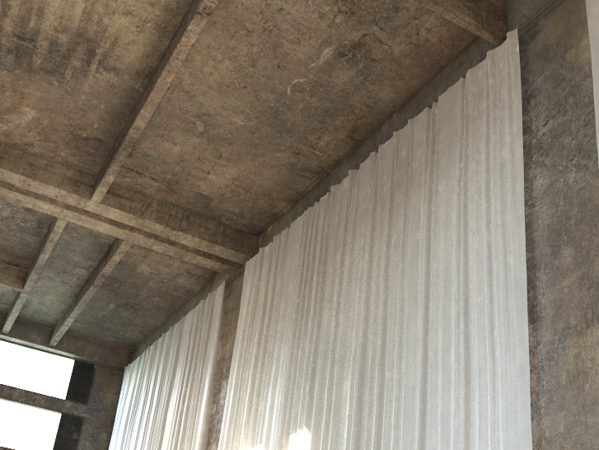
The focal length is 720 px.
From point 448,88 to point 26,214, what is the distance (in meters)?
9.87

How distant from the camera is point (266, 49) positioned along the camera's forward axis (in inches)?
433

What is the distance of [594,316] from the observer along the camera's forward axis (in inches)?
268

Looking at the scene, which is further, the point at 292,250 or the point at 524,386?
the point at 292,250

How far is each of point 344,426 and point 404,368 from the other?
141cm

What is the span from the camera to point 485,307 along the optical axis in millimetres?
7965

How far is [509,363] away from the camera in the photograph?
731cm

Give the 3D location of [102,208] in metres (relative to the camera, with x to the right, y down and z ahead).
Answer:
(-3.89, -0.34, 14.22)

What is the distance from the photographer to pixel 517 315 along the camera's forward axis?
749cm

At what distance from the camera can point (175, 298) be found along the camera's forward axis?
1883cm

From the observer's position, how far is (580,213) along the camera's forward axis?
7.48m

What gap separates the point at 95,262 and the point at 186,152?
5.54 metres

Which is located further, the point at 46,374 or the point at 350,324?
the point at 46,374

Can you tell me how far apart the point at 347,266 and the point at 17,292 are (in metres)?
12.0

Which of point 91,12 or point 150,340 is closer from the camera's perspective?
point 91,12

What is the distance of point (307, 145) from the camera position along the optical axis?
42.1ft

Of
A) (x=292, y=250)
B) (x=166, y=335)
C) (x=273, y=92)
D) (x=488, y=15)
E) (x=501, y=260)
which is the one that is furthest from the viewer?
(x=166, y=335)

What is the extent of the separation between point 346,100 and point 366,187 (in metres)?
1.41

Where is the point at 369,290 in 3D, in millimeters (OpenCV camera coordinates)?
(990, 933, 10309)

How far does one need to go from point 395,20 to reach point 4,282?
12262 mm

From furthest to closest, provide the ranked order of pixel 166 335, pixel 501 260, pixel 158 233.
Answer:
pixel 166 335 > pixel 158 233 > pixel 501 260

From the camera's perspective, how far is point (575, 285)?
717cm

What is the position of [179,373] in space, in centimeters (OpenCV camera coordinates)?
(-287, 354, 1690)
